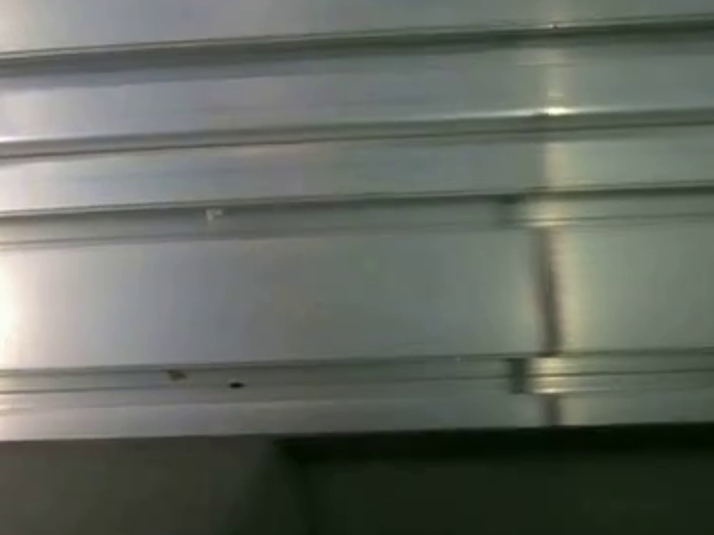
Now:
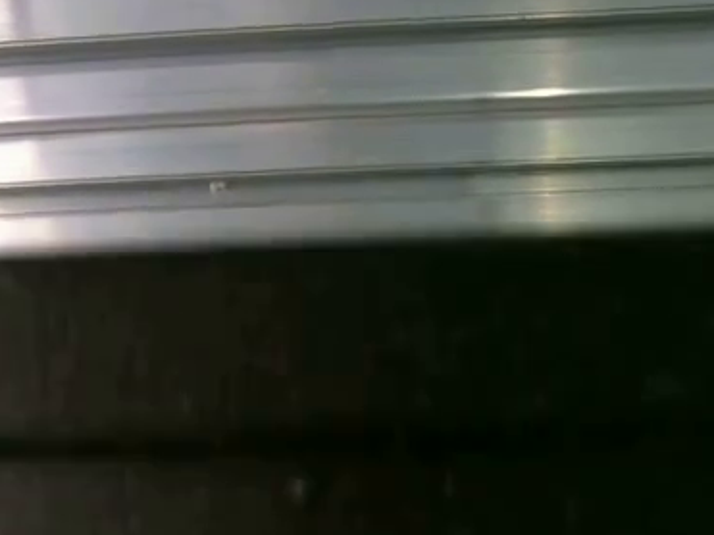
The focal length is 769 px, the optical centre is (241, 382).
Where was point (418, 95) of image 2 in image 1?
[422, 114]
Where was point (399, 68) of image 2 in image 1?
[402, 85]
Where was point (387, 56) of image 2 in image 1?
[390, 73]
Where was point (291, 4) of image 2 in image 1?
[287, 17]
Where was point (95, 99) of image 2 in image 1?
[81, 119]
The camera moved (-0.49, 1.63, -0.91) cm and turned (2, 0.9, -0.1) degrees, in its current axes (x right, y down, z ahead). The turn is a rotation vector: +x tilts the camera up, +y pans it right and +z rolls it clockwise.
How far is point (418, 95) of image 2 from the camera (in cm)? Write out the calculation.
Match in image 1: (422, 114)
Lens distortion: small
Corrected for the turn = (422, 114) rotated by (-2, -0.9, 0.1) degrees = (408, 145)
Shift in y = 145 - 95 = 50 px
Pixels from centre = 145 - 382 = -237 px
Depth = (focal length * move down - pixels from centre * move ahead) / shift = (769 * 1.63 - (-237) * (-0.91)) / 50 = (1253.47 - 215.67) / 50 = 1037.8 / 50 = 20.8 cm
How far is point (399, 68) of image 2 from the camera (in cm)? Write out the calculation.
Match in image 1: (402, 85)
Lens distortion: small
Corrected for the turn = (402, 85) rotated by (-2, -0.9, 0.1) degrees = (388, 117)
Shift in y = 117 - 68 = 49 px
Pixels from centre = 117 - 382 = -265 px
Depth = (focal length * move down - pixels from centre * move ahead) / shift = (769 * 1.63 - (-265) * (-0.91)) / 49 = (1253.47 - 241.15) / 49 = 1012.32 / 49 = 20.7 cm
